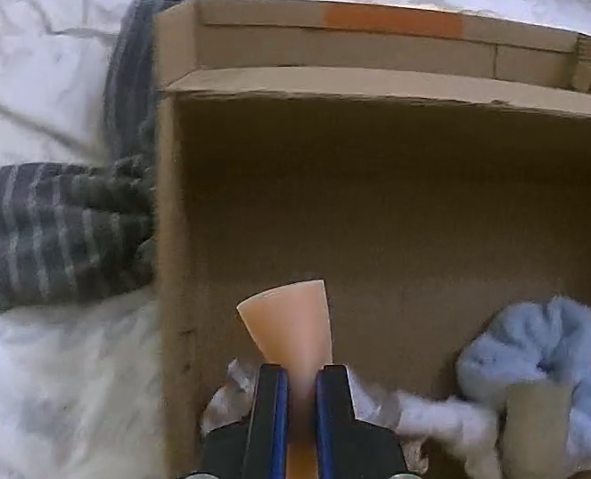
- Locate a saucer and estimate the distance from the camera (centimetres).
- I can't answer that: there isn't a saucer in the photo.
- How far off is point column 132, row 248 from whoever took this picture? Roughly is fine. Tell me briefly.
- 31 centimeters from the camera.
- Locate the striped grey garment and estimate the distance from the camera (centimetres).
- column 66, row 227, 30 centimeters
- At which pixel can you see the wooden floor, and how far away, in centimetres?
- I'd need a view that shows the wooden floor, and this one doesn't.
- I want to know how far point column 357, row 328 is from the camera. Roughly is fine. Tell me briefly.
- 28 centimeters.
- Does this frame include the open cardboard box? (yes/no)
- yes
